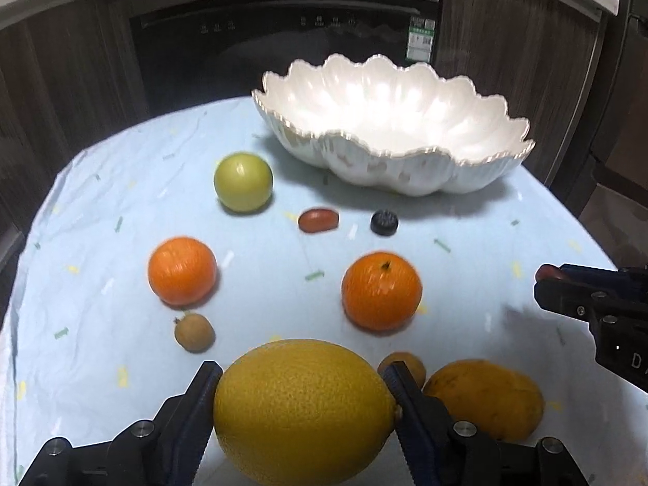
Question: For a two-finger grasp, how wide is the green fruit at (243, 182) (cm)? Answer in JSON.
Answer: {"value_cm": 4.7}

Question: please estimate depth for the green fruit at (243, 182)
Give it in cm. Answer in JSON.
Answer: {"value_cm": 23.1}

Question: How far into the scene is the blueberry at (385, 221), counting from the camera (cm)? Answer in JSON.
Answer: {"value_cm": 23.4}

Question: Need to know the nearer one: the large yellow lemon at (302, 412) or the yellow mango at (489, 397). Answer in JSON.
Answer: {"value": "large yellow lemon"}

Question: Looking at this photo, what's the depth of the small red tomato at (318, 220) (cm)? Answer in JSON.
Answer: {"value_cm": 23.6}

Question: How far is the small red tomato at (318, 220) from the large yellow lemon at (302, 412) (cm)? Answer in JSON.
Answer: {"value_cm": 17.9}

